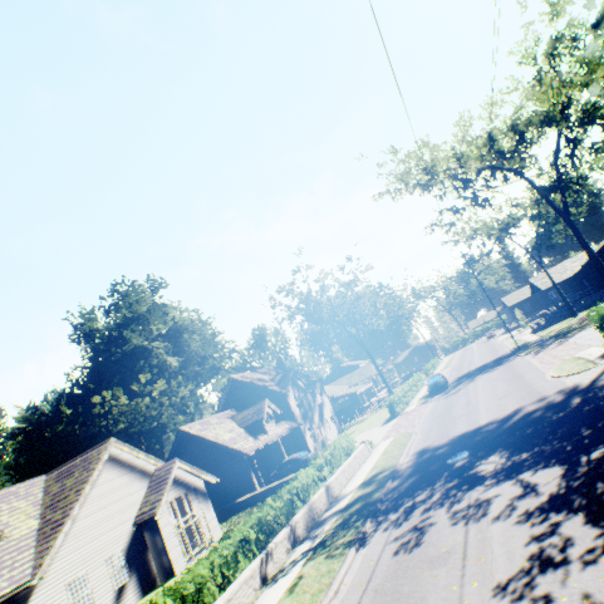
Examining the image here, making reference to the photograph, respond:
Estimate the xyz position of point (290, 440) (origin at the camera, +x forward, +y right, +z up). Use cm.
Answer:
(4180, -103, -1414)

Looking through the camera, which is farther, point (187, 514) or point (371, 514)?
point (187, 514)

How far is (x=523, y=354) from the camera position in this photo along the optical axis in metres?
36.0

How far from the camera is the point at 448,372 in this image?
2257 inches

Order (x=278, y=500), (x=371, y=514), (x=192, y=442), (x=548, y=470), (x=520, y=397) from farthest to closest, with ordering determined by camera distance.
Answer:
(x=192, y=442) > (x=520, y=397) > (x=278, y=500) > (x=371, y=514) > (x=548, y=470)

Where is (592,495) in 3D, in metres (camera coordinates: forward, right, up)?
(8.88, 6.62, -4.41)

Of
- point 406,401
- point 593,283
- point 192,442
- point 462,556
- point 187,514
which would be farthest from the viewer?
point 593,283

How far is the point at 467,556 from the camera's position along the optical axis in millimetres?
9174

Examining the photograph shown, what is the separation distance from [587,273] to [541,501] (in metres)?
52.7

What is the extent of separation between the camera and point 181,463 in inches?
969

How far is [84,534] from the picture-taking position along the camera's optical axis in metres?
20.0

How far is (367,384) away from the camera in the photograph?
68.3 meters

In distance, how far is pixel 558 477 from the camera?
10.5m

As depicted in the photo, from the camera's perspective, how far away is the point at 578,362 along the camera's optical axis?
71.7 ft

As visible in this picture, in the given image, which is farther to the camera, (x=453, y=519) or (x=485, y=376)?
(x=485, y=376)

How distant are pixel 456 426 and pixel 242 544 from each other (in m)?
12.9

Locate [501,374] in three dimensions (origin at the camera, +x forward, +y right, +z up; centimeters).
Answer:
(3158, 1614, -588)

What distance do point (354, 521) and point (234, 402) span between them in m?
31.9

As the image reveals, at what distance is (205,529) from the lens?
25.6m

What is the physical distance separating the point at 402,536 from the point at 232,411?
31963mm

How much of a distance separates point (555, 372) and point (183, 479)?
2268 cm

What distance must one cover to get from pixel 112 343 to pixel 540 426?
209 ft
